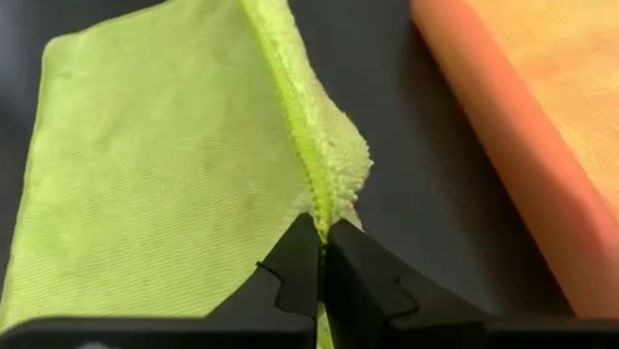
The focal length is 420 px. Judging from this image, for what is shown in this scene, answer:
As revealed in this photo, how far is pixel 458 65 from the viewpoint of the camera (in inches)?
8.77

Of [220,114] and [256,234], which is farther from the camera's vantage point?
[220,114]

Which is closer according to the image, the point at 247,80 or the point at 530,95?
the point at 530,95

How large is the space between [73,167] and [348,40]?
0.194 meters

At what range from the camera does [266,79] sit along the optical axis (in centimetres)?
26.2

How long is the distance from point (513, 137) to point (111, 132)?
0.229 m

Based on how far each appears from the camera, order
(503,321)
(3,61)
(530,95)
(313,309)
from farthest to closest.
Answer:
(3,61), (530,95), (313,309), (503,321)

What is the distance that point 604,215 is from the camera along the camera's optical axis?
0.468 feet

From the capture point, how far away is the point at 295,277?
71mm

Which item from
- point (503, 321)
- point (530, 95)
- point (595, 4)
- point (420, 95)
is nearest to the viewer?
point (503, 321)

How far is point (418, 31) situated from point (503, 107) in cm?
10.7

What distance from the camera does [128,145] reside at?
10.01 inches

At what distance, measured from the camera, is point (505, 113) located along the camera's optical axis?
183 millimetres

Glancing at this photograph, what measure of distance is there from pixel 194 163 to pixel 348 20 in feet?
0.466

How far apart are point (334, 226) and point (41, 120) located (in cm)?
26.9

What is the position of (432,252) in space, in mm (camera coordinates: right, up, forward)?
(56, -36, 199)

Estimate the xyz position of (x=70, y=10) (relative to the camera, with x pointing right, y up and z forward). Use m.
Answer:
(-0.210, 0.143, 0.346)

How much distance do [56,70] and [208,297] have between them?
0.738ft

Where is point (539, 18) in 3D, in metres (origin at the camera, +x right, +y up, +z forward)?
(0.109, 0.074, 0.205)

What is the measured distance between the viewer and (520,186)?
190mm

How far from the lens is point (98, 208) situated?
9.24 inches

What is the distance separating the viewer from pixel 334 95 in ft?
0.832

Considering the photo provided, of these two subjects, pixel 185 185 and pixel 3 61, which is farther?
pixel 3 61
